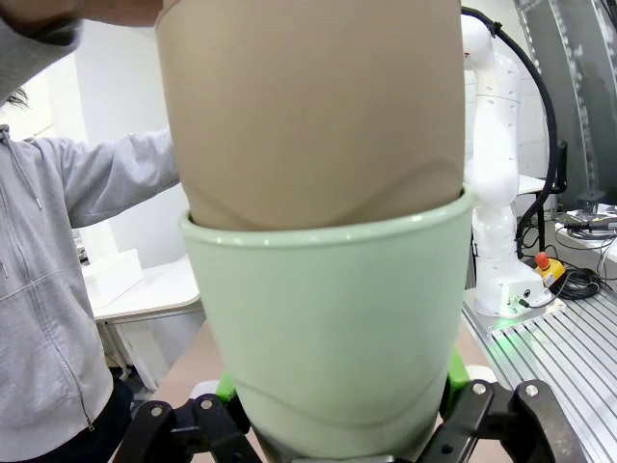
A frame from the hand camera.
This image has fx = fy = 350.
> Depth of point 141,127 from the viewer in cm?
230.1 centimeters
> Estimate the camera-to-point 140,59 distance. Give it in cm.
231.7 centimeters
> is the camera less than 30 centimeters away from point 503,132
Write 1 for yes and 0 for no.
0
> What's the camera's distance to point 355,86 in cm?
5.6 centimeters
